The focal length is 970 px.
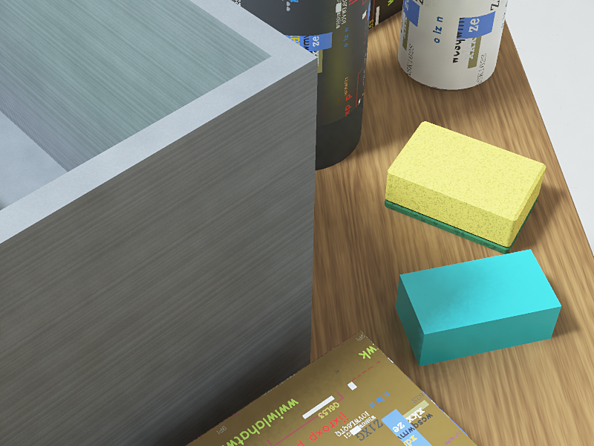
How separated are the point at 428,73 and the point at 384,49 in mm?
59

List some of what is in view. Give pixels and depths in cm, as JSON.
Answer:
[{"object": "block", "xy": [476, 307], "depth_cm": 54.6}, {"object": "sponge", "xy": [464, 186], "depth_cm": 60.5}]

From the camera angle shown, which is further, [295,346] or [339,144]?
[339,144]

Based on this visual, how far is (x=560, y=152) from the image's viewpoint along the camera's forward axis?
1.680m

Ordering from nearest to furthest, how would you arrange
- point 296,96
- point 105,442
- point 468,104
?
point 296,96
point 105,442
point 468,104

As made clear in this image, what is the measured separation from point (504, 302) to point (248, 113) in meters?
0.232

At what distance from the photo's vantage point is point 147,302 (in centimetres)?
40.5

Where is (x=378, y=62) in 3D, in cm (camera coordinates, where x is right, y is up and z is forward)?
(6.2, 12.3, 74.4)

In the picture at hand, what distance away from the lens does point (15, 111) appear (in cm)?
67.4

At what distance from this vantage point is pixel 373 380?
0.484m

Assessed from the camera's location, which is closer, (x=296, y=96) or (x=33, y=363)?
(x=33, y=363)

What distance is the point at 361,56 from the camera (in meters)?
0.621

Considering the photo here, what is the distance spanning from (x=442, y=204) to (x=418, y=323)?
0.100m

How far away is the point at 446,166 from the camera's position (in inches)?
24.31

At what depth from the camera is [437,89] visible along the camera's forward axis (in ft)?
2.358

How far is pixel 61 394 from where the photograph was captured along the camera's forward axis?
1.306ft

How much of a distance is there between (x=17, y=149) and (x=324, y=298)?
0.804ft

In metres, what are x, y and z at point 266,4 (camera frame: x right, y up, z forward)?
(-0.018, 0.128, 0.568)
